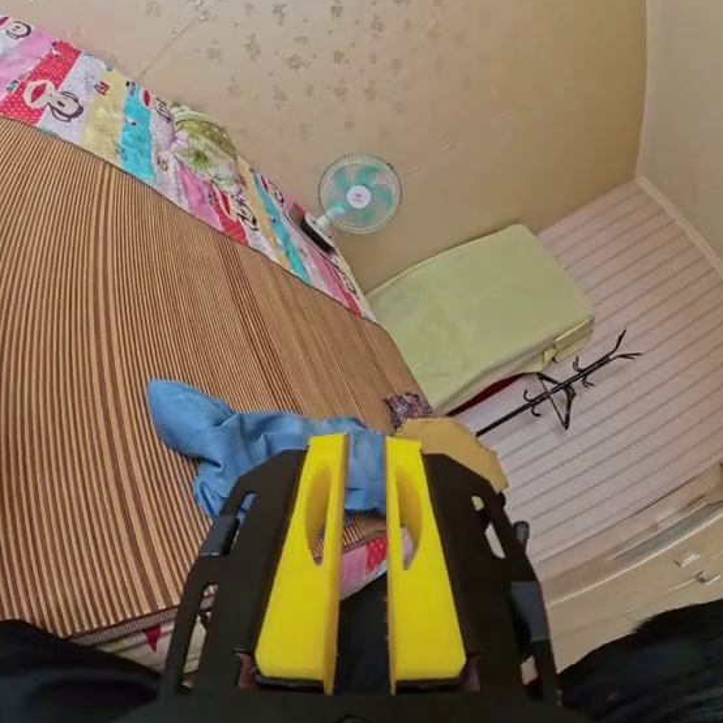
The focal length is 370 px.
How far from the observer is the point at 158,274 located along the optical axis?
0.603 meters

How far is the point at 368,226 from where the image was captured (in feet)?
5.674

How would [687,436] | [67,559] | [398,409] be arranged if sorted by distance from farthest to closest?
[687,436] > [398,409] > [67,559]

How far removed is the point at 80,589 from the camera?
0.713ft

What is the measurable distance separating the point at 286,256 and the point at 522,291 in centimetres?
180.4

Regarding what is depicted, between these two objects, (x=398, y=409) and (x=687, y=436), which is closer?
(x=398, y=409)

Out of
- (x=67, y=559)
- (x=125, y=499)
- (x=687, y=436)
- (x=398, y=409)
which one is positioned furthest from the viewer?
(x=687, y=436)

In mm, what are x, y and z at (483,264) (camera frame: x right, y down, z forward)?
(868, -730, 2594)

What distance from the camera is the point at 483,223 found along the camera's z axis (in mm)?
2619

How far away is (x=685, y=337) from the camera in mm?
2201

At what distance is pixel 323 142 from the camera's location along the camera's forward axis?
65.17 inches

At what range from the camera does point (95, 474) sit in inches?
12.02

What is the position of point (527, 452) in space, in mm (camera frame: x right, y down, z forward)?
(1243, 631, 2509)

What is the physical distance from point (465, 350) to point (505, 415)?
1.897ft

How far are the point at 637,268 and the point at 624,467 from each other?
1.612 metres

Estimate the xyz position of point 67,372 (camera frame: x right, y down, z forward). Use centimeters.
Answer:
(-33.3, -0.7, 34.6)

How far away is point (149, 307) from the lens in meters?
0.533

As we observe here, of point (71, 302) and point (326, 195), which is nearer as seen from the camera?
point (71, 302)

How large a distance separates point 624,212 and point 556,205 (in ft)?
2.241

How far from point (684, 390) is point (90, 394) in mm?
3210

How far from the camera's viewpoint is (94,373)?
0.378 metres

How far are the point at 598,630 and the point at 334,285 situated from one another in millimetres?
1777

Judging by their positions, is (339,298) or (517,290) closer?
(339,298)
